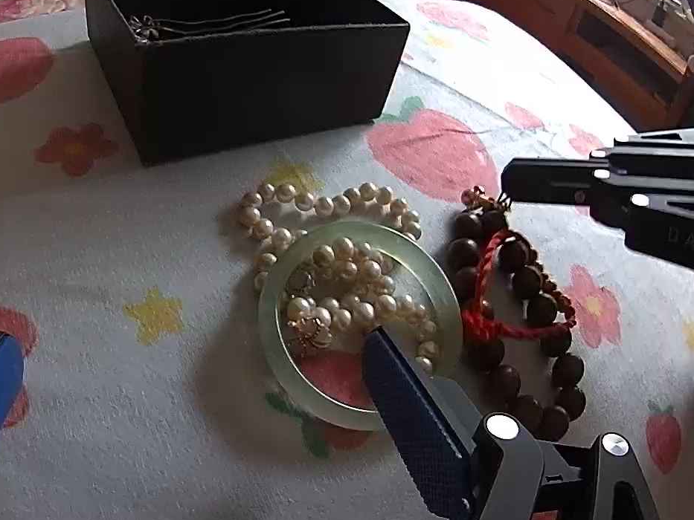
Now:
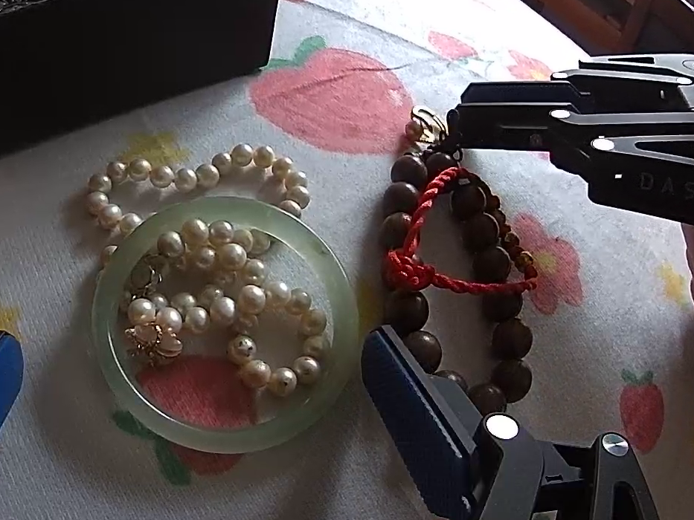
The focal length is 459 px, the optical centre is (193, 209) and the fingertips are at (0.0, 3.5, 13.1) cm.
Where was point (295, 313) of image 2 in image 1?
[412, 323]
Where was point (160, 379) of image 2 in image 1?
[308, 367]
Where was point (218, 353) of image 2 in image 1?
[352, 350]
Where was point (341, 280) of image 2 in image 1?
[451, 298]
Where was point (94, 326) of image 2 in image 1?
[263, 317]
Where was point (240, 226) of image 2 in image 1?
[374, 248]
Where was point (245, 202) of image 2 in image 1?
[379, 229]
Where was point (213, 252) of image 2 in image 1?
[355, 266]
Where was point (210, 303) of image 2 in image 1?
[352, 307]
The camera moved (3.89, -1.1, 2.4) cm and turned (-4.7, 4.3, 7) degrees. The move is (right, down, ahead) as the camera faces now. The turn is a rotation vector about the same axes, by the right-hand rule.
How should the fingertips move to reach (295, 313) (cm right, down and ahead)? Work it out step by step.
Same point in image 1: (412, 323)
Lens distortion: too large to triangulate
Estimated depth ≈ 12.4 cm
Right of the camera ≈ 2.9 cm
Down from the camera ≈ 2.9 cm
Offset = (right, down, depth) − fingertips = (2.9, 2.9, 12.4) − (0.0, 3.5, 13.1) = (2.9, -0.6, -0.7) cm
Would the fingertips close on that exact spot? maybe
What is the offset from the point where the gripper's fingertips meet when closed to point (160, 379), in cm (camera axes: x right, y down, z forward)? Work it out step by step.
Same point in image 1: (308, 367)
Lens distortion: too large to triangulate
Estimated depth ≈ 11.6 cm
Right of the camera ≈ -0.9 cm
Down from the camera ≈ 4.6 cm
Offset = (right, down, depth) − fingertips = (-0.9, 4.6, 11.6) − (0.0, 3.5, 13.1) = (-0.9, 1.1, -1.5) cm
Would the fingertips close on that exact spot? yes
